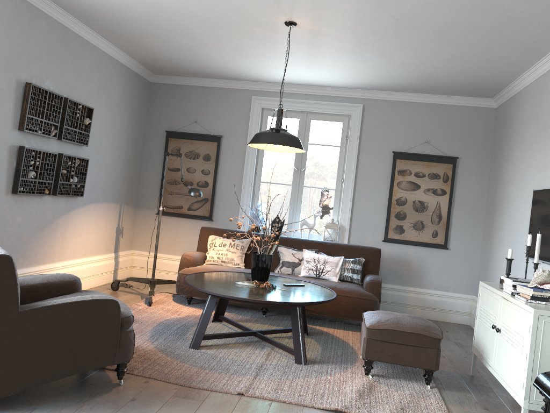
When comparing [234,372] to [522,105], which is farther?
[522,105]

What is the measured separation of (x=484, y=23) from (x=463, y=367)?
2.78m

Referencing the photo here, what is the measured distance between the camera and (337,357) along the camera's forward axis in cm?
384

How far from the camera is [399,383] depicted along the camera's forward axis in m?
3.40

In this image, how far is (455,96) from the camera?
228 inches

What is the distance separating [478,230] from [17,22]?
5.29 metres

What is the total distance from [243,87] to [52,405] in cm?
462

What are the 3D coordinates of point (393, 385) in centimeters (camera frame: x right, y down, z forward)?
(84, 128, 336)

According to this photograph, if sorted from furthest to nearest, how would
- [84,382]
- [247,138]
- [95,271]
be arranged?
[247,138] > [95,271] > [84,382]

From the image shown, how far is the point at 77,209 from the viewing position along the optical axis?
5.07 meters

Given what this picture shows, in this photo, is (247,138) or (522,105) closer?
(522,105)

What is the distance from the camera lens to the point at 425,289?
19.3ft

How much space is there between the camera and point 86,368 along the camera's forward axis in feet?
8.76

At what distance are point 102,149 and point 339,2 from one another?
10.5 ft

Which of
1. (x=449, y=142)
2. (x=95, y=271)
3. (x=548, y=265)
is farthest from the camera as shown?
(x=449, y=142)

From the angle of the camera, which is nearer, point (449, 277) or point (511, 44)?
point (511, 44)

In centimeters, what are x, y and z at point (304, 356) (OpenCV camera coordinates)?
(22, 115, 359)

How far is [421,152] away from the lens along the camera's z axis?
5916mm

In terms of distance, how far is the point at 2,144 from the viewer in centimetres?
390

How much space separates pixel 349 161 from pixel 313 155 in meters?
0.47

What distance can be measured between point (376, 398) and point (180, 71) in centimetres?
459

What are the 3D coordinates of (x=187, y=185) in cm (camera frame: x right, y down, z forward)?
(-91, -18, 495)

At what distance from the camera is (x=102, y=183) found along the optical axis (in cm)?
552
